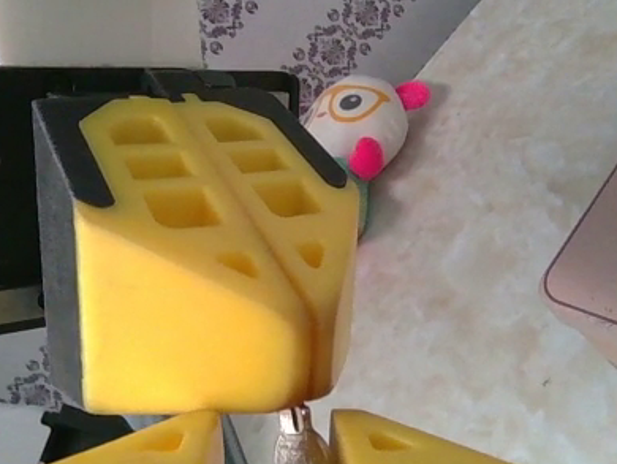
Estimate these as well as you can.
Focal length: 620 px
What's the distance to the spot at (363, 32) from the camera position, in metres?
0.723 metres
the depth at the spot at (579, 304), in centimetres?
26.4 centimetres
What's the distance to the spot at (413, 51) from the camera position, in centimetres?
75.1 centimetres
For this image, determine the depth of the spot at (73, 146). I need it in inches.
4.0 inches
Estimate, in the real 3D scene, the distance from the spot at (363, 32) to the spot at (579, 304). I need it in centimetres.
53.2 centimetres
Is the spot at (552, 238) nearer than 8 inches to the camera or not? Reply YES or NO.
NO
